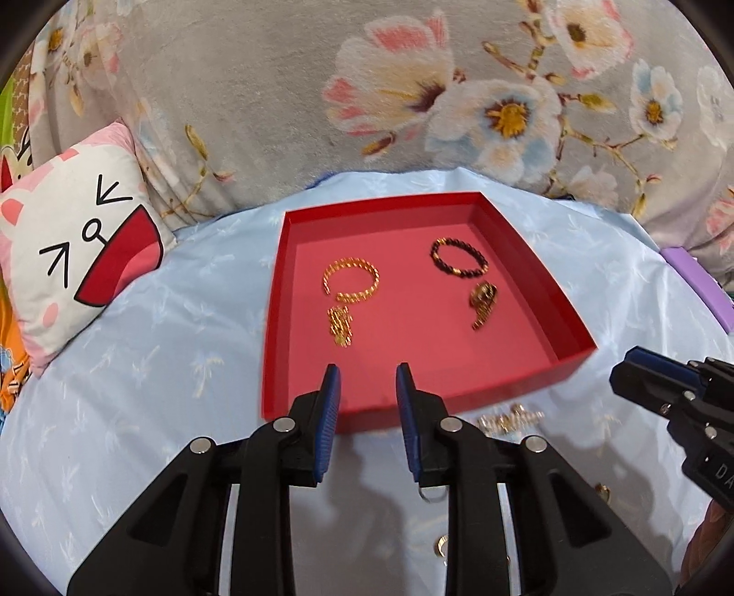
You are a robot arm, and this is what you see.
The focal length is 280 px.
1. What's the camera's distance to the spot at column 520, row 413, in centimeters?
roughly 17.3 centimeters
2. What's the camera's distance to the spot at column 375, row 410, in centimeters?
roughly 15.3 centimeters
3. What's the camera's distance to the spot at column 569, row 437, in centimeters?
roughly 15.6 centimeters
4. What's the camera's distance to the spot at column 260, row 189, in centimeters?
roughly 42.0 centimeters
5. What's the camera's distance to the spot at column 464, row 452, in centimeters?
roughly 6.3 centimeters
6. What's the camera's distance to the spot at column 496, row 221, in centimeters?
roughly 29.3 centimeters
